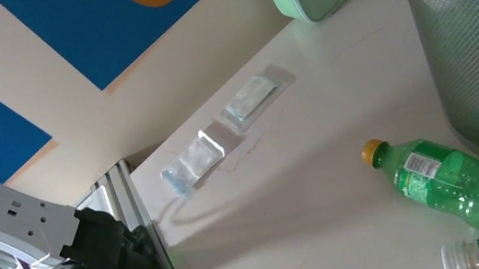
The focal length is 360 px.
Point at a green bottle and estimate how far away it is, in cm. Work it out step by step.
Location: (438, 176)
Edges: (433, 207), (457, 150)
Size in pixels = sqrt((457 - 433)**2 + (207 - 150)**2) = 62 px
Actual size ~ 5.7 cm
Depth = focal length * actual size / size in pixels = 360 * 5.7 / 62 = 33.1 cm
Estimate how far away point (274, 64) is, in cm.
65.5
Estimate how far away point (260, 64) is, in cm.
68.1
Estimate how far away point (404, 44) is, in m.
0.523
